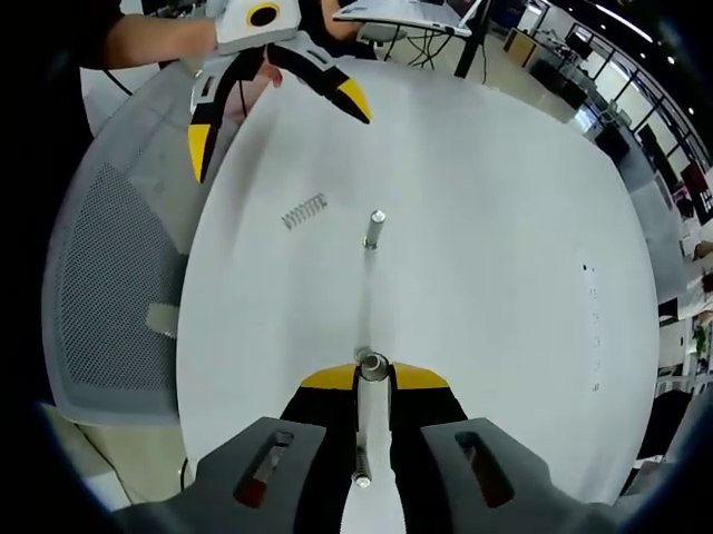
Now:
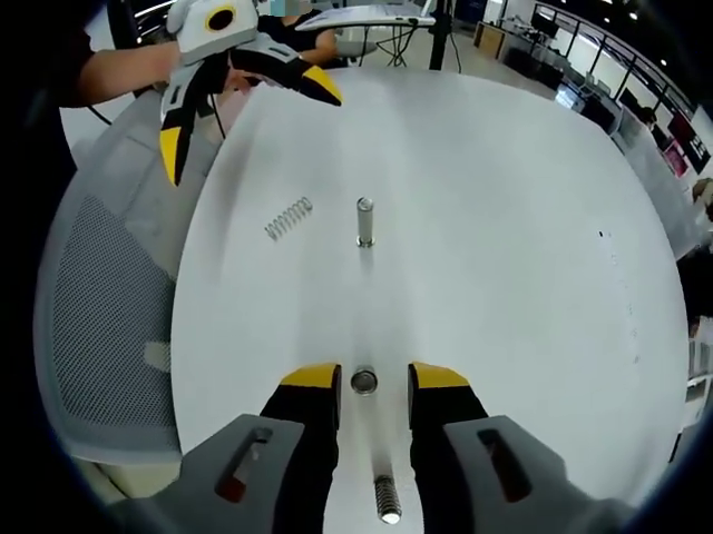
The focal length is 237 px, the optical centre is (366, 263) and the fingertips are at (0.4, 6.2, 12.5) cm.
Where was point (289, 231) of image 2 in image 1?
[303, 223]
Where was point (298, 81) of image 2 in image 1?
[331, 92]
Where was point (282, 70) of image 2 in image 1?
[317, 77]
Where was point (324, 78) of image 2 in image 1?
[357, 93]
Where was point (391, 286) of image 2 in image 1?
[388, 288]
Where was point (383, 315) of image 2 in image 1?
[378, 314]
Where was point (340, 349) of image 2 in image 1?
[338, 343]
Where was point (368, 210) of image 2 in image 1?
[380, 222]
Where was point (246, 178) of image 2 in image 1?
[264, 161]
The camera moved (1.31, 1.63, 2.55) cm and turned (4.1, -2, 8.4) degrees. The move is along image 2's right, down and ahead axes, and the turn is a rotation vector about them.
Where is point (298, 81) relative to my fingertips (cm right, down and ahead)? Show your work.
Same point in image 1: (331, 92)
Lens distortion: too large to triangulate
Depth by eye ≈ 15.8 cm
Right of the camera ≈ -6.1 cm
Down from the camera ≈ -16.2 cm
Offset = (right, down, depth) - fingertips = (-6.1, -16.2, 15.8) - (0.4, 6.2, 12.5) = (-6.5, -22.4, 3.3) cm
Between the fingers? no
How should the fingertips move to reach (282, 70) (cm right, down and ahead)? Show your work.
Same point in image 1: (317, 77)
Lens distortion: too large to triangulate
Depth by eye ≈ 14.7 cm
Right of the camera ≈ -7.4 cm
Down from the camera ≈ -17.1 cm
Offset = (right, down, depth) - fingertips = (-7.4, -17.1, 14.7) - (0.4, 6.2, 12.5) = (-7.8, -23.3, 2.2) cm
Between the fingers? no
